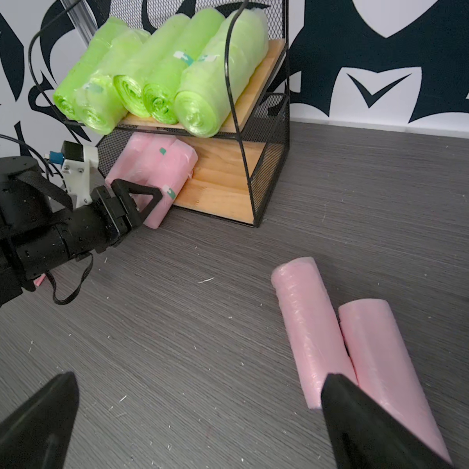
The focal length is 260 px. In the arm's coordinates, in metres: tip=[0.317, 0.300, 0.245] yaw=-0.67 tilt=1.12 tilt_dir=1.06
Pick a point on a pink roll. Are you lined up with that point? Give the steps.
Pink roll: at (318, 347)
Where the gripper would land, going straight down: (273, 424)
Offset right in the picture: about 0.056 m
Offset up in the picture: about 0.055 m
Picture right, in the arm's axes = (cos(yaw), sin(yaw)) = (cos(-0.67), sin(-0.67)) = (0.784, -0.621)
Picture up, in the arm's axes = (-sin(yaw), cos(yaw)) = (0.621, 0.784)
Move = offset right * picture right + offset up * picture up = 0.056 * (0.784, -0.621) + 0.055 * (0.621, 0.784) = (0.078, 0.008) m
New position = tip + move = (0.317, 0.300) + (0.078, 0.008) = (0.395, 0.308) m
Length of the move = sqrt(0.078^2 + 0.008^2) = 0.078 m
Lined up (within 0.02 m)? 0.078 >= 0.02, so no
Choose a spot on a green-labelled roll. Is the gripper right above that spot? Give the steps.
Green-labelled roll: at (130, 77)
Where the gripper would land, going straight down: (273, 424)
Offset right in the picture: about -0.089 m
Offset up in the picture: about 0.285 m
Picture right, in the arm's axes = (cos(yaw), sin(yaw)) = (cos(-0.67), sin(-0.67)) = (0.784, -0.621)
Picture up, in the arm's axes = (-sin(yaw), cos(yaw)) = (0.621, 0.784)
Move = offset right * picture right + offset up * picture up = -0.089 * (0.784, -0.621) + 0.285 * (0.621, 0.784) = (0.107, 0.279) m
New position = tip + move = (0.317, 0.300) + (0.107, 0.279) = (0.424, 0.579) m
Length of the move = sqrt(0.107^2 + 0.279^2) = 0.299 m
Lined up (within 0.02 m)? 0.299 >= 0.02, so no
